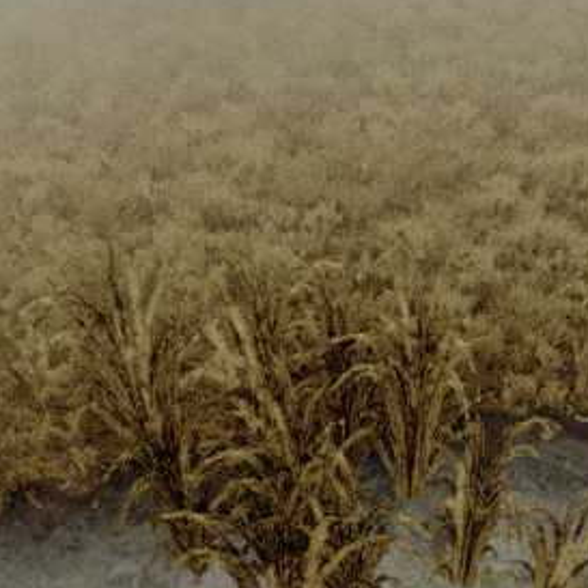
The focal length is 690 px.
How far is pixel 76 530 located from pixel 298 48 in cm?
1185

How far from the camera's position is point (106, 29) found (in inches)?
695

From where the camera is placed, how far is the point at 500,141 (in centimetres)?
1034

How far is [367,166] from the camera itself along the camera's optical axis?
941 centimetres

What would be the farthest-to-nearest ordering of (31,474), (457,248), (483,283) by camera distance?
(457,248), (483,283), (31,474)

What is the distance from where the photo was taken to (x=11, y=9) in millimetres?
18765

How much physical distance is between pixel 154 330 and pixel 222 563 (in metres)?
3.50

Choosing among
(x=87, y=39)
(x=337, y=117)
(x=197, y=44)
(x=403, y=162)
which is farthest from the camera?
(x=87, y=39)

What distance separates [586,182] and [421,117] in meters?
3.06

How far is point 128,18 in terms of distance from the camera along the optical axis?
17.3 meters

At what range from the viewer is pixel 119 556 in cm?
470

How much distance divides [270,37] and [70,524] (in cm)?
1178

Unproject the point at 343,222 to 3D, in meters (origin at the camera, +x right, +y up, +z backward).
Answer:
(0.60, 0.79, -8.44)

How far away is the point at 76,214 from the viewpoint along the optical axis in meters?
9.03

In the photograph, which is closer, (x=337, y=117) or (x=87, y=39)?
(x=337, y=117)

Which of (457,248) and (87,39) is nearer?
(457,248)

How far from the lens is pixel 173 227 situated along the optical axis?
26.3ft

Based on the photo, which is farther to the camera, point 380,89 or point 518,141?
point 380,89

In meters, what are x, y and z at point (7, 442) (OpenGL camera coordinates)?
(-2.32, -1.24, -5.54)

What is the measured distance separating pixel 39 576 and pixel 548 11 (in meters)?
14.2

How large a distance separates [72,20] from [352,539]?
17.1 m

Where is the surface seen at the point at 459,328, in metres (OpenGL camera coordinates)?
(1.60, -0.37, -6.59)

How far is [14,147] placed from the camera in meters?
10.4
